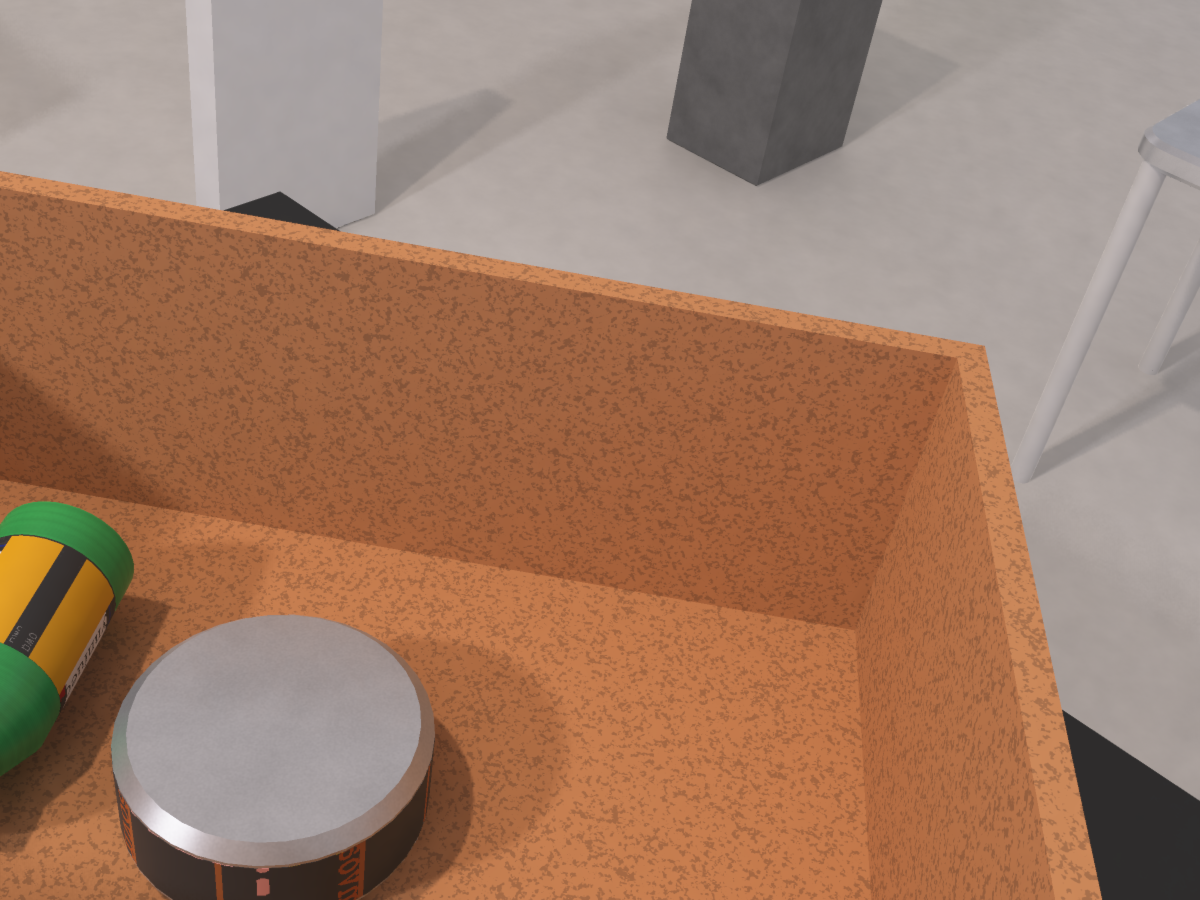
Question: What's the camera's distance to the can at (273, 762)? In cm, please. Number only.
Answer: 35

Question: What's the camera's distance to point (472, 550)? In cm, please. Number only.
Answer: 47

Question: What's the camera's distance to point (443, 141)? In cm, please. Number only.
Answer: 215

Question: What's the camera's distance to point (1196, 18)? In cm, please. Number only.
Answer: 316

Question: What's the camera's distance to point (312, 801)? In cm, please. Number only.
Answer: 34

